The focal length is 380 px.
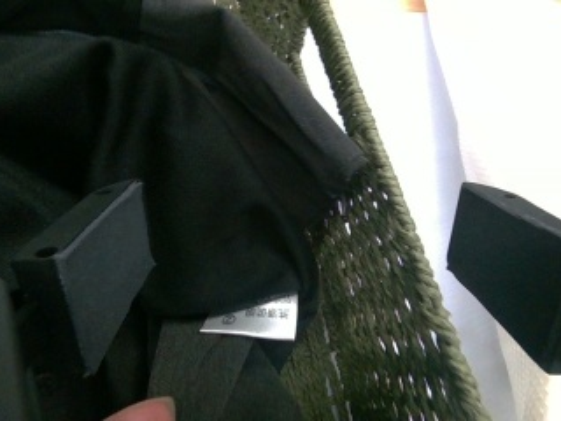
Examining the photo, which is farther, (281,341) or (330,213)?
(330,213)

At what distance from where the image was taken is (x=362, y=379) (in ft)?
0.653

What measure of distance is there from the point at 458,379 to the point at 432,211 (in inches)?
6.98

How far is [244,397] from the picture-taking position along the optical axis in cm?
13.7

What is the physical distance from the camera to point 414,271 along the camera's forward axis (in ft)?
0.482

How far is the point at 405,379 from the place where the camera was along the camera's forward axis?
0.161 m

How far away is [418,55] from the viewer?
35.5 centimetres

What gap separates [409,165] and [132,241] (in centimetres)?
26.0

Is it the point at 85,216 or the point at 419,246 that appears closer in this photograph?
the point at 85,216

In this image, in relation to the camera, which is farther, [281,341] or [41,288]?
[281,341]

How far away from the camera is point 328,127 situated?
6.42 inches

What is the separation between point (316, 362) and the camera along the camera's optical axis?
22.7cm

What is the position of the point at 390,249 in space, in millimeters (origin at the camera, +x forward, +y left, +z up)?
(160, -46, -17)

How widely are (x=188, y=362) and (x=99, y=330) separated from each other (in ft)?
0.231

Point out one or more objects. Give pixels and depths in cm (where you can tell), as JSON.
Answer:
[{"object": "basket wall", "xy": [377, 290], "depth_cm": 17.4}, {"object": "garment", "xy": [193, 176]}]

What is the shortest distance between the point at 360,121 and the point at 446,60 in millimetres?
224

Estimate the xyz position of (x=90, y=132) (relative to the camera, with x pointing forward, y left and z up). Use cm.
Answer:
(13.7, 6.9, 2.8)

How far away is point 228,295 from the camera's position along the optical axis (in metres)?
0.145
